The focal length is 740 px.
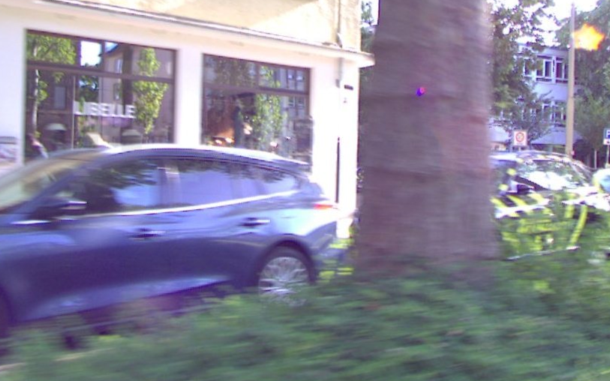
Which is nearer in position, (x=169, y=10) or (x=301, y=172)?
(x=301, y=172)

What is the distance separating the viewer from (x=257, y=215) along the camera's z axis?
606 centimetres

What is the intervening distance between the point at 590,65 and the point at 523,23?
33069mm

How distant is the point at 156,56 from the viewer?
791 inches

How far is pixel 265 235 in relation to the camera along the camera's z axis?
19.9 ft

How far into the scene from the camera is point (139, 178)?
18.9 feet

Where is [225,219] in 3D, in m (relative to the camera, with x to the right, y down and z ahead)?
(-0.63, 0.22, 5.82)

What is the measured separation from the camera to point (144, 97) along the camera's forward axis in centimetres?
2453

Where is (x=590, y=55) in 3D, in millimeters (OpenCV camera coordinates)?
(23282, -10684, 62071)

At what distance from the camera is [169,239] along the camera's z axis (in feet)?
18.0

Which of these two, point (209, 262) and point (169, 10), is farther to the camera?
point (169, 10)

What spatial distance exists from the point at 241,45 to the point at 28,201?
11833mm

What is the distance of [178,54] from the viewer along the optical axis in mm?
15260

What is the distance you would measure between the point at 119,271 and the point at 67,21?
31.3ft

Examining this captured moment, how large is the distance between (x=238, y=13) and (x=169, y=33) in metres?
1.85

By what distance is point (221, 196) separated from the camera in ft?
19.6

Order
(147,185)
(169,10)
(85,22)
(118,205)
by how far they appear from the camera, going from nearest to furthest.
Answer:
(118,205), (147,185), (85,22), (169,10)

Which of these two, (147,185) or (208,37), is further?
(208,37)

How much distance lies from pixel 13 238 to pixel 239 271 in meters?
1.85

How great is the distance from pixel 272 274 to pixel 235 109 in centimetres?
1087

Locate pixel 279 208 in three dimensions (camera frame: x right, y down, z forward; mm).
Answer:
(-223, 143, 6227)

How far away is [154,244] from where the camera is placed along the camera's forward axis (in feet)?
17.6

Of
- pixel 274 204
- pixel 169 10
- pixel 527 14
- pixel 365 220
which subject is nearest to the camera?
pixel 365 220
